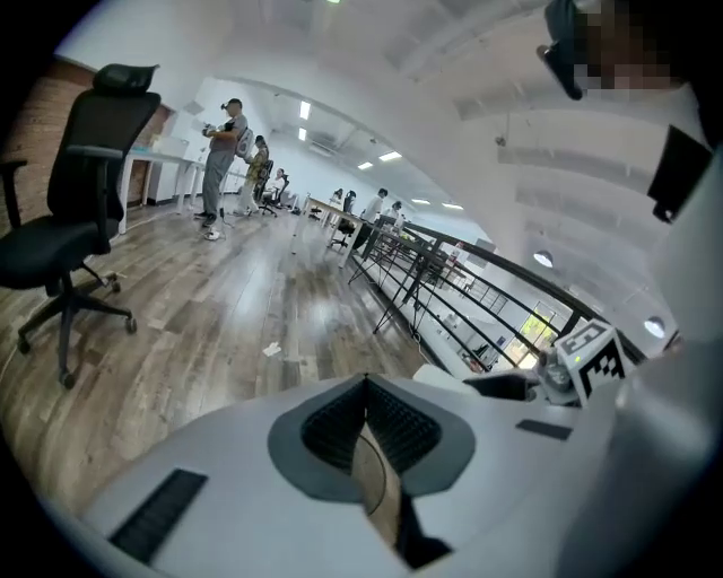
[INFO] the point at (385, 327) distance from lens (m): 1.54
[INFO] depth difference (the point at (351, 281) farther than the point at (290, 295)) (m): 0.90
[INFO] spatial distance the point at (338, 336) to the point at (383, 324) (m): 0.57
